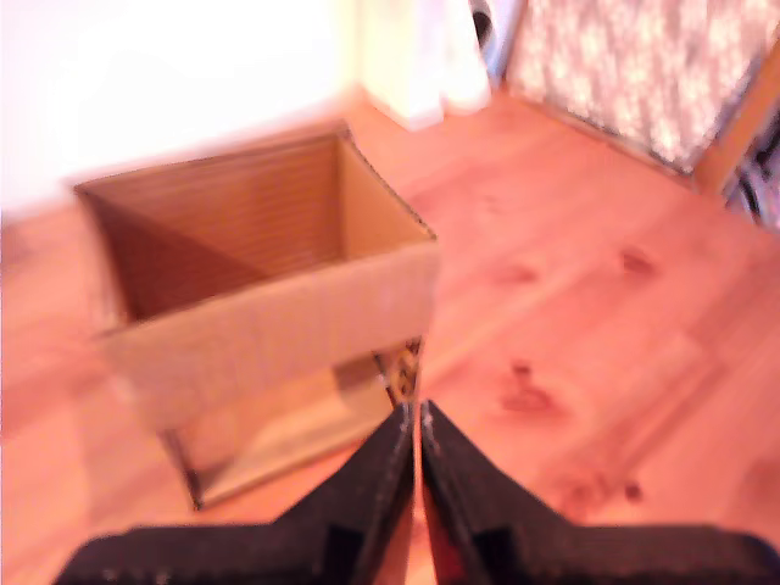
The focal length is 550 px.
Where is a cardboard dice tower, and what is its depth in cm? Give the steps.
Position in the image: (204, 328)
Edge pixels: (105, 353), (437, 271)
Apparent size = sqrt((437 - 105)^2 + (353 - 271)^2) = 342 px
Real size ≈ 14.8 cm
Depth = focal length * real size / apparent size = 550 * 14.8 / 342 = 23.8 cm
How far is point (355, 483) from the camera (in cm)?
8.9
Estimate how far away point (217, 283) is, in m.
0.347
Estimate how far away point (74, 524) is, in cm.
33.1
